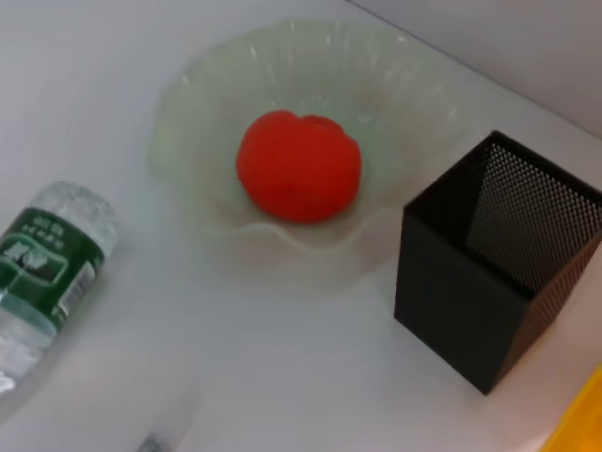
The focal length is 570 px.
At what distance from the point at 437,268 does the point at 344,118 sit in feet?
0.692

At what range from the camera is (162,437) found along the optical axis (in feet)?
1.068

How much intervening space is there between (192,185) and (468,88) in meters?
0.239

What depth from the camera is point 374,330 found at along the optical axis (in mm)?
355

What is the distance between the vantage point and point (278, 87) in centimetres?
46.3

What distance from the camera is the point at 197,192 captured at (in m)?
0.425

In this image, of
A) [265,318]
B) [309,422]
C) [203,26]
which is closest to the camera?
[309,422]

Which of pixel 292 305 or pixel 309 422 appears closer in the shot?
pixel 309 422

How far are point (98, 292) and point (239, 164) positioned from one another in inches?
5.07

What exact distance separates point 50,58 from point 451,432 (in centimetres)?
47.5

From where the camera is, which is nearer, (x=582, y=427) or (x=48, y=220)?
(x=582, y=427)

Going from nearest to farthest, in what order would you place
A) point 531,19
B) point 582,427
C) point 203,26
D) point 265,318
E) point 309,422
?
point 582,427
point 309,422
point 265,318
point 531,19
point 203,26

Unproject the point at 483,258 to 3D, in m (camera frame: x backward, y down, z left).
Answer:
(-0.368, 0.020, -0.114)

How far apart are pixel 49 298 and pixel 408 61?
30.0 cm

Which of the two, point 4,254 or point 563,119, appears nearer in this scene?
point 4,254

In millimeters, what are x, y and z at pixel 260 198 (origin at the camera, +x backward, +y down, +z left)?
(-396, -20, 33)

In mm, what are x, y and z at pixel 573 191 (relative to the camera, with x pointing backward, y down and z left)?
(-281, -17, -130)

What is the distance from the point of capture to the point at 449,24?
473 mm

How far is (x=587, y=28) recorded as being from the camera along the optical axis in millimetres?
382

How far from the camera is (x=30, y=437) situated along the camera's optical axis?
0.331m

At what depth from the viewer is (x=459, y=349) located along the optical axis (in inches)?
12.49

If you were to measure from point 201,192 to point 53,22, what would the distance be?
0.949 feet

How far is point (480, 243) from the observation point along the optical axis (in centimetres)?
36.1
